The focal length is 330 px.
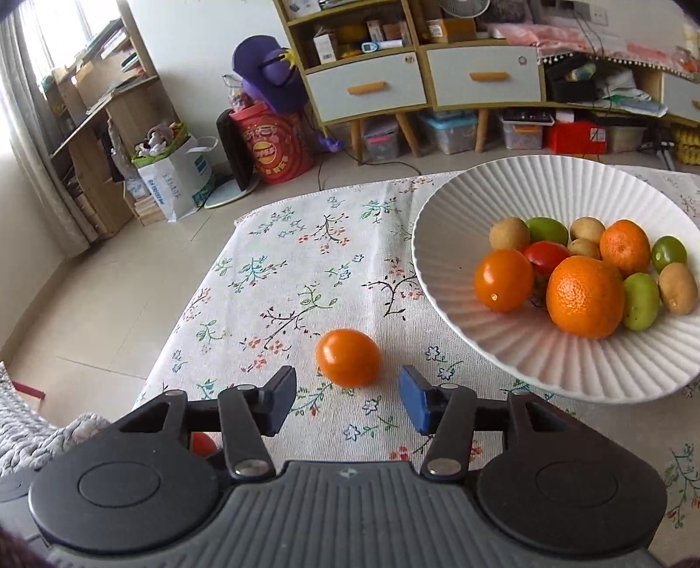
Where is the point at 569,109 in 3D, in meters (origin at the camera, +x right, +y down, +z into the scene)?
(0.762, -0.645, 0.780)

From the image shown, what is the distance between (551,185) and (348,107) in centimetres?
92.8

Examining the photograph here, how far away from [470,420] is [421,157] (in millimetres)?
1158

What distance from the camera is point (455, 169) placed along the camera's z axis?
0.970 metres

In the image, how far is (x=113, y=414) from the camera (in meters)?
0.645

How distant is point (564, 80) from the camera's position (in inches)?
27.17

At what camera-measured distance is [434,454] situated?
0.061 meters

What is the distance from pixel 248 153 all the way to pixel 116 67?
110.8 centimetres

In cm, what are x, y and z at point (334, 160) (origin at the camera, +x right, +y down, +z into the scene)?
(-5.3, -55.7, 124.6)

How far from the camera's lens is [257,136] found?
1106 mm

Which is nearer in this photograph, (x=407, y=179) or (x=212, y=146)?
(x=407, y=179)

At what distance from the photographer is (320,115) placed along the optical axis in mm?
981

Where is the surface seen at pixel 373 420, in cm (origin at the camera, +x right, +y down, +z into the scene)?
(1.4, 6.6, 16.4)

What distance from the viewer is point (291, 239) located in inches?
12.12

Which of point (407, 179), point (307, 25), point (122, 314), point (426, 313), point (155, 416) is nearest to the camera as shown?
point (155, 416)

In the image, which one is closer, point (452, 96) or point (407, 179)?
point (407, 179)

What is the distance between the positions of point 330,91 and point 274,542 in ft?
3.689

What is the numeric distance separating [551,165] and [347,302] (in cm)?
20.1

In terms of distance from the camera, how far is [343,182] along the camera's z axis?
1094 mm

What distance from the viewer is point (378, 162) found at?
3.689 ft

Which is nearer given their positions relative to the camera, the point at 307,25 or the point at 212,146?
the point at 307,25

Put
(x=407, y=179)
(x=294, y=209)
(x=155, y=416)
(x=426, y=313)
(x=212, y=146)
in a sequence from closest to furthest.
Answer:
(x=155, y=416)
(x=426, y=313)
(x=407, y=179)
(x=294, y=209)
(x=212, y=146)

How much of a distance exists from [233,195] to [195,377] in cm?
121.0
